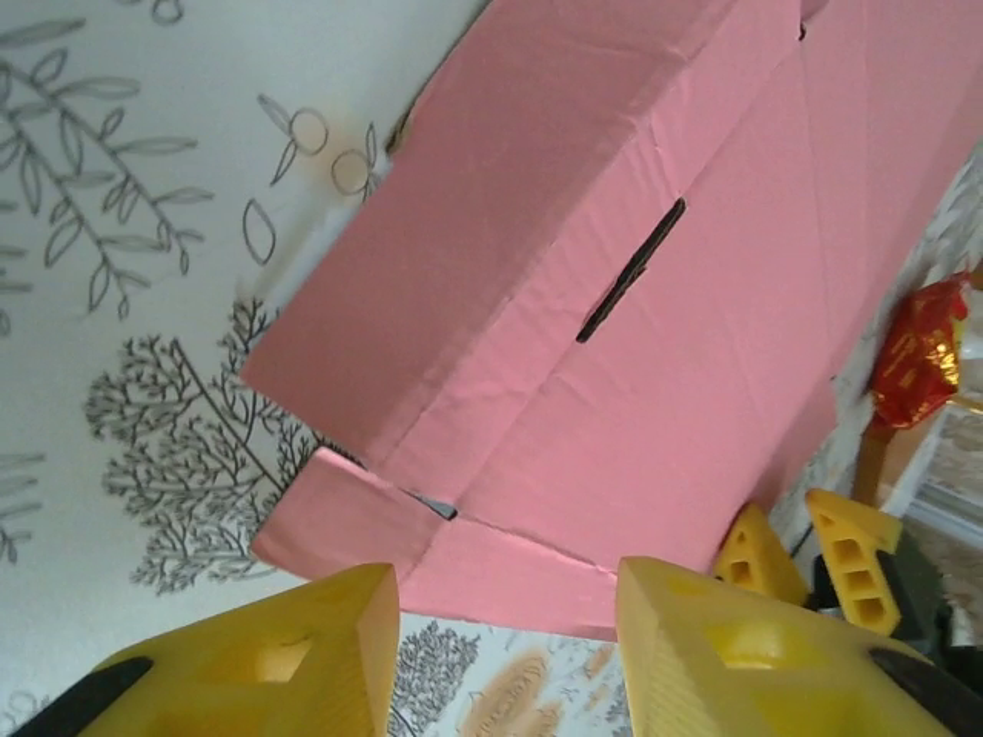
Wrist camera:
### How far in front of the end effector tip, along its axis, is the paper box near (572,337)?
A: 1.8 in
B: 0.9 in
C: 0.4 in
A: 1.8 in

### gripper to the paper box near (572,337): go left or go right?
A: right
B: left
A: right

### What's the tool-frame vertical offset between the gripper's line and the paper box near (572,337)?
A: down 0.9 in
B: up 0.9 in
B: up 0.9 in

